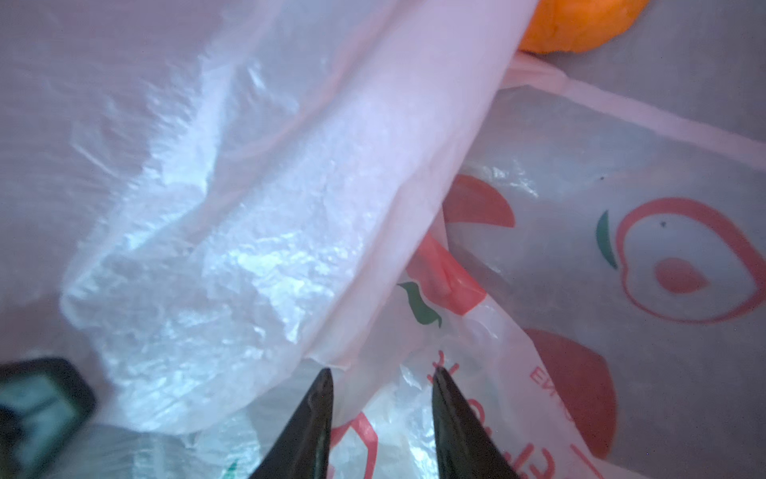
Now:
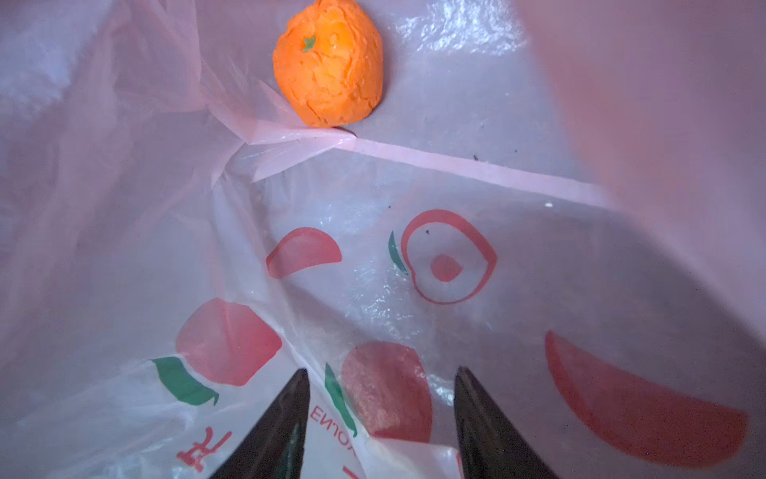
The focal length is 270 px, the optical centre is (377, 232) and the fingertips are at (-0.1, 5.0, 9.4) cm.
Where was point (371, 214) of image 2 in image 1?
[572, 182]
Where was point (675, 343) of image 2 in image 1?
out of view
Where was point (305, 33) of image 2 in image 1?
out of view
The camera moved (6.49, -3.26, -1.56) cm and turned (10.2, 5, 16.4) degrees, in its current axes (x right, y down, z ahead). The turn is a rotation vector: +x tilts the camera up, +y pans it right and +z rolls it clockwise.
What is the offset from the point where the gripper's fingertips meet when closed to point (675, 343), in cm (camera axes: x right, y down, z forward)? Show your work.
In image 1: out of view, so can't triangulate
Depth: about 10.4 cm
Right of the camera: about 11.5 cm
Down from the camera: about 4.0 cm
Offset = (right, down, depth) - fingertips = (11.5, 4.0, 10.4) - (-0.1, 5.0, 9.4) = (11.6, -1.0, 1.0) cm
Is that point where the fingertips would close? no
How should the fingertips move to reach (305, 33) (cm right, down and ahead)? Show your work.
In image 1: out of view, so can't triangulate
Depth: about 15.2 cm
Right of the camera: about -4.1 cm
Down from the camera: about -10.5 cm
Offset = (right, down, depth) - fingertips = (-4.1, -10.5, 15.2) - (-0.1, 5.0, 9.4) = (-4.0, -15.5, 5.8) cm
Is that point where the fingertips would close? no
